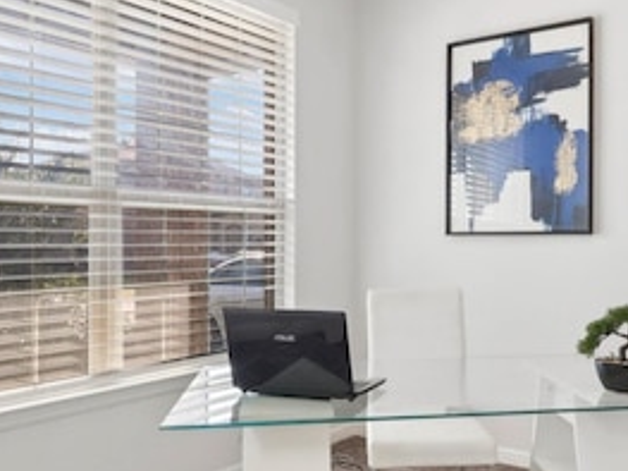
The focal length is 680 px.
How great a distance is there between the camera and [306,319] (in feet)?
5.60

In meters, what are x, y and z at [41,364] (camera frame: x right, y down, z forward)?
(-0.93, 0.46, 2.50)

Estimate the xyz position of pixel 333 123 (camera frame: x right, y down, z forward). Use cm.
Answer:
(13, -60, 369)

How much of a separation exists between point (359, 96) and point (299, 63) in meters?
0.47

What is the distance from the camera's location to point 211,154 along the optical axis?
10.2ft

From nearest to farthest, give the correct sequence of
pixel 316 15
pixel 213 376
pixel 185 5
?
pixel 213 376
pixel 185 5
pixel 316 15

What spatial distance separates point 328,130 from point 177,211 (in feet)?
3.47

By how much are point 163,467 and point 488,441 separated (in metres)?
1.39

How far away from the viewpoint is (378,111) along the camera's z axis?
374 cm

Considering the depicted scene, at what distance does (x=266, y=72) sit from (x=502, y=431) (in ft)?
6.96

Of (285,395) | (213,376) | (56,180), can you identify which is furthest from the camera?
(56,180)

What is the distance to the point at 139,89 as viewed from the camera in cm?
282

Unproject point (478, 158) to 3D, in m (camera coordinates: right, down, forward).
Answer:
(0.84, -0.38, 3.32)

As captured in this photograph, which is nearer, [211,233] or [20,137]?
[20,137]

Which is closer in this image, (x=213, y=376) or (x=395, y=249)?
(x=213, y=376)

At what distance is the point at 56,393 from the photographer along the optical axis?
2.52 meters

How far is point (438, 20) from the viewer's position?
3.50 meters

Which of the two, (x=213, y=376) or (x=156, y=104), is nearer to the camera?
(x=213, y=376)

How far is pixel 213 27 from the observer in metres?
3.12

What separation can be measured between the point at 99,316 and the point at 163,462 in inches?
26.5

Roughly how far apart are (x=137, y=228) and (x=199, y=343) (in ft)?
1.99

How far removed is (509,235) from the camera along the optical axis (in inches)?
127

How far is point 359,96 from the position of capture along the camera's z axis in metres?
3.82
